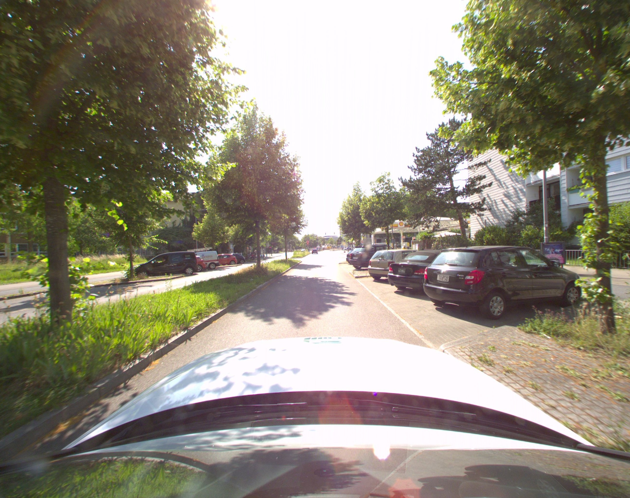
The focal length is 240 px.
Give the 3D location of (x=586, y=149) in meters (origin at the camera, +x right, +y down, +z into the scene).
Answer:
(3.43, -1.24, 3.03)

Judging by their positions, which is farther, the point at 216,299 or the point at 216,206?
the point at 216,206

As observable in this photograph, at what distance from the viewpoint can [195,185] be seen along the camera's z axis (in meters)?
4.16

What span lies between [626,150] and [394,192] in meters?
10.4

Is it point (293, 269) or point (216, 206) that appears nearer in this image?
point (216, 206)

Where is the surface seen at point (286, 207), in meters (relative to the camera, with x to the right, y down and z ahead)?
(-1.91, -2.28, 13.71)

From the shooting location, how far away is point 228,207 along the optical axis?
1238 cm

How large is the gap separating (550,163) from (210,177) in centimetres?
555

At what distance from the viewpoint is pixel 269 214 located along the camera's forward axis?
43.5 ft

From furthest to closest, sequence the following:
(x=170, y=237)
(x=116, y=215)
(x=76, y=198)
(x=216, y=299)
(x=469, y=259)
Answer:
1. (x=170, y=237)
2. (x=216, y=299)
3. (x=469, y=259)
4. (x=116, y=215)
5. (x=76, y=198)

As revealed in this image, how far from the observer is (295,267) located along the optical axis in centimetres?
1927

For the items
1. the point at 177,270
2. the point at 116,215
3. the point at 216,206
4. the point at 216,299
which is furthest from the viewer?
the point at 177,270

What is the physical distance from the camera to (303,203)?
14926mm

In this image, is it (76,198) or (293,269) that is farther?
(293,269)

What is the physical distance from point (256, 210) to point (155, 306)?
8.12 metres

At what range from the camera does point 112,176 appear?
3300 millimetres

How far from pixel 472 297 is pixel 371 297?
294 cm

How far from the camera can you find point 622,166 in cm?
1341

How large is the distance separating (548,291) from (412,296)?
10.1 feet

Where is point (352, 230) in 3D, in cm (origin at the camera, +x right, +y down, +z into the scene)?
(346, -174, 2496)

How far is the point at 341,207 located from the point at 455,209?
11202 mm

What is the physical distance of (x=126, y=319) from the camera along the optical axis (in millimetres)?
3683

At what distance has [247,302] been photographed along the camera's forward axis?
6940 mm
